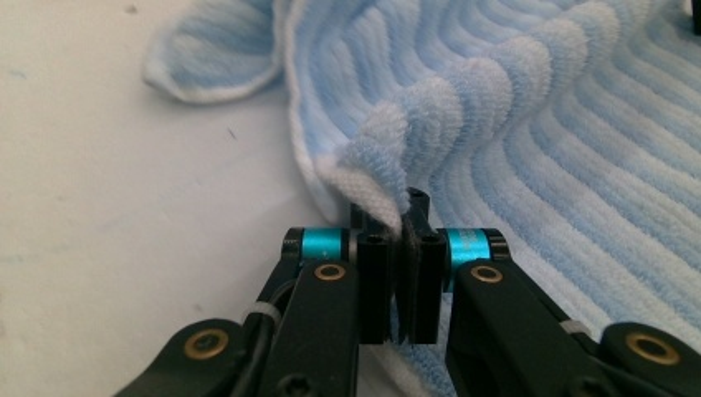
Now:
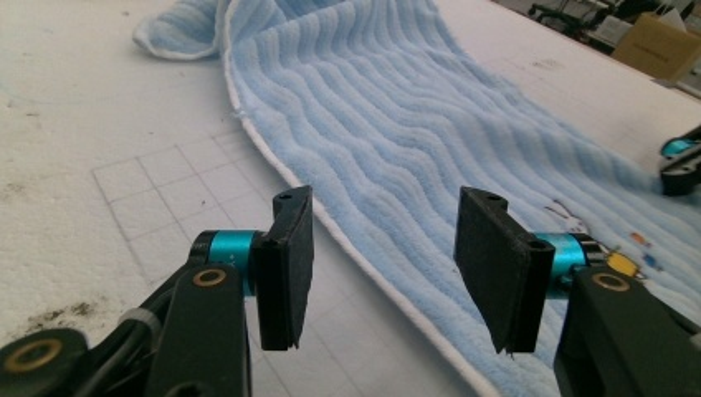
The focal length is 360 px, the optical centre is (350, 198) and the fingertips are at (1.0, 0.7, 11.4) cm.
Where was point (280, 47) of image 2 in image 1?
[390, 41]
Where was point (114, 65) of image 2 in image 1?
[122, 132]
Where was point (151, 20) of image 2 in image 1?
[168, 36]
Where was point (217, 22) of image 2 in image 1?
[276, 17]
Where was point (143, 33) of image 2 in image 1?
[158, 65]
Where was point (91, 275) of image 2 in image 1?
out of view
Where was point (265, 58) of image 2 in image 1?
[368, 71]
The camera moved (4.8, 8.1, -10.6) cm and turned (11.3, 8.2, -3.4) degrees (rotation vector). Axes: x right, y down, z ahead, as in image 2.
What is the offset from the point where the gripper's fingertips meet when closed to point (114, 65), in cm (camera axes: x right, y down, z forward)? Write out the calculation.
Match in image 1: (122, 132)
Lens distortion: small
Corrected for the turn = (122, 132) rotated by (-11.3, -8.2, 3.4) degrees = (51, 184)
Parallax in y = 184 - 65 = 119 px
Pixels from centre = 184 - 198 = -14 px
Depth = (focal length * move down - pixels from centre * move ahead) / parallax = (360 * 8.1 - (-14) * (-10.6)) / 119 = (2916 - 148.4) / 119 = 2767.6 / 119 = 23.3 cm
Right of the camera ≈ -15.4 cm
Down from the camera ≈ -8.7 cm
Offset = (right, down, depth) - fingertips = (-15.4, -8.7, 23.3) - (1.0, 0.7, 11.4) = (-16.4, -9.4, 11.9) cm
Is that point where the fingertips would close? no
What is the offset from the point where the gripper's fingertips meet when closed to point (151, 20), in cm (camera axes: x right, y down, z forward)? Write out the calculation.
Match in image 1: (168, 36)
Lens distortion: small
Corrected for the turn = (168, 36) rotated by (-11.3, -8.2, 3.4) degrees = (122, 94)
Parallax in y = 94 - 20 = 74 px
Pixels from centre = 94 - 198 = -104 px
Depth = (focal length * move down - pixels from centre * move ahead) / parallax = (360 * 8.1 - (-104) * (-10.6)) / 74 = (2916 - 1102.4) / 74 = 1813.6 / 74 = 24.5 cm
Right of the camera ≈ -13.7 cm
Down from the camera ≈ -12.2 cm
Offset = (right, down, depth) - fingertips = (-13.7, -12.2, 24.5) - (1.0, 0.7, 11.4) = (-14.7, -12.9, 13.1) cm
Is that point where the fingertips would close? no
